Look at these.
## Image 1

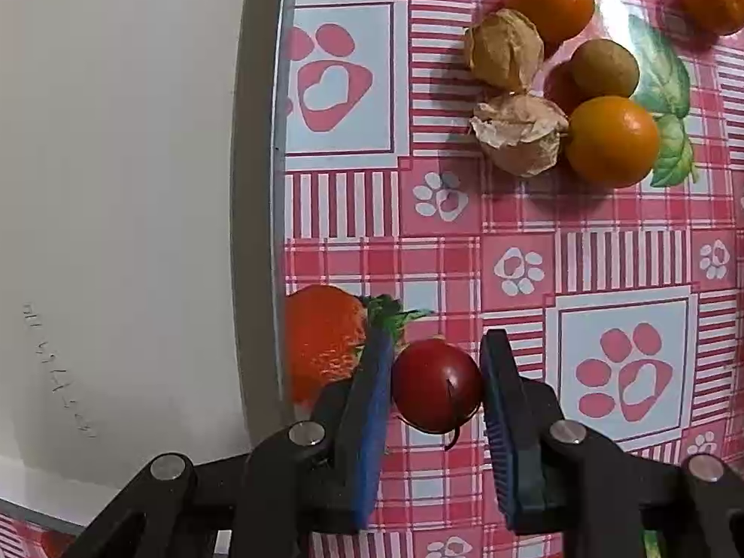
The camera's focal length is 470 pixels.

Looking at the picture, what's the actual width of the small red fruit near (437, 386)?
about 23 millimetres
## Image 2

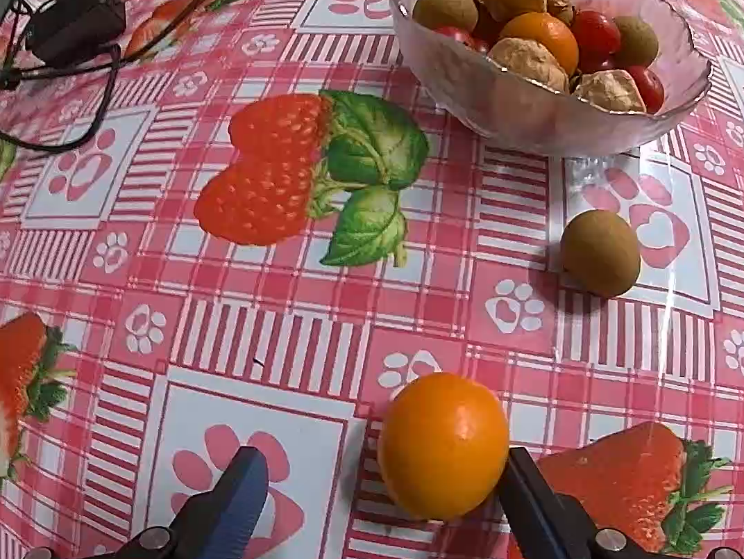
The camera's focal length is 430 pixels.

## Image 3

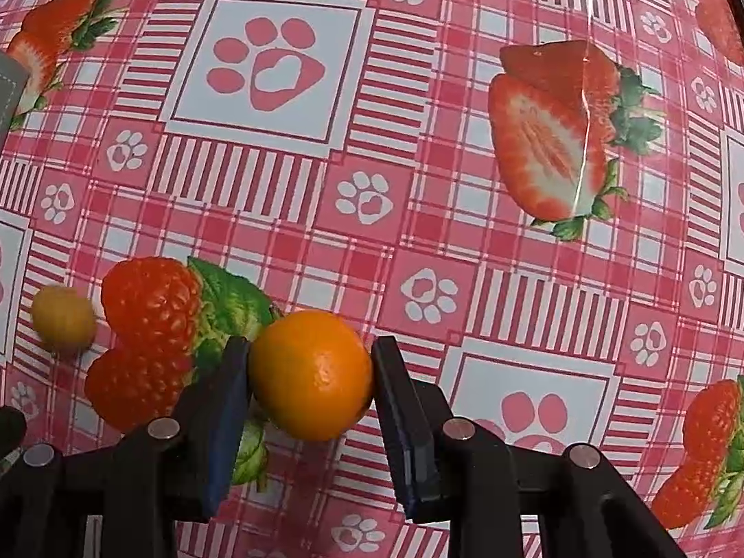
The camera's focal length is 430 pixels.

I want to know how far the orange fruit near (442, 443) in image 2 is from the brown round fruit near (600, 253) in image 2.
about 83 millimetres
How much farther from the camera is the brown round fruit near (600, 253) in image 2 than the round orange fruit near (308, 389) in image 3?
25 millimetres
